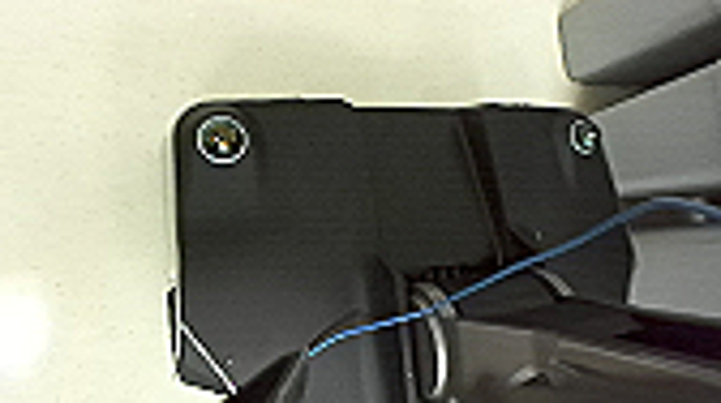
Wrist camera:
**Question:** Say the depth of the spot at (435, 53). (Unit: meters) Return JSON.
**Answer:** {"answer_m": 0.900}

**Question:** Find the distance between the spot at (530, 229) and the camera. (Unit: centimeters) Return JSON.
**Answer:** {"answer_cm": 54.0}

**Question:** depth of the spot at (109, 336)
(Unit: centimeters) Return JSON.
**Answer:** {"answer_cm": 62.4}

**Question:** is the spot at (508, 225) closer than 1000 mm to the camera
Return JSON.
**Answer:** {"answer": true}

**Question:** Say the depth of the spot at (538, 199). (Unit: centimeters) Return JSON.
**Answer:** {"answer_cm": 55.8}

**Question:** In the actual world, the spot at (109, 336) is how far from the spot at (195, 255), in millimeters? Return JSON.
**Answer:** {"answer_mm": 353}

